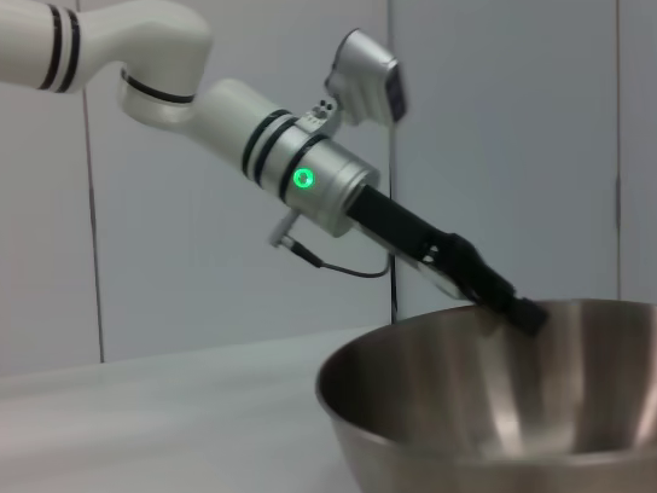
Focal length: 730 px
**Question:** Is the surface at column 540, row 126 nearer to the point the photo was taken from than the surface at column 257, row 221? Write 1 for yes and 0 for no.
**Answer:** 1

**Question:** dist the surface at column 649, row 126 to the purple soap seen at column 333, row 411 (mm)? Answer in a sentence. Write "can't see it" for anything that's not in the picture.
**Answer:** can't see it

**Question:** Is it the bowl seen at column 515, row 430 or the surface at column 45, row 268 that's closer to the camera? Answer in a sentence. Write "can't see it" for anything that's not in the picture.
**Answer:** That would be the bowl seen at column 515, row 430.

**Question:** Tell me how far into the scene the surface at column 96, row 424 sits, measured from the camera. Measure in mm. Tell me briefly.
**Answer:** Approximately 657 millimetres.

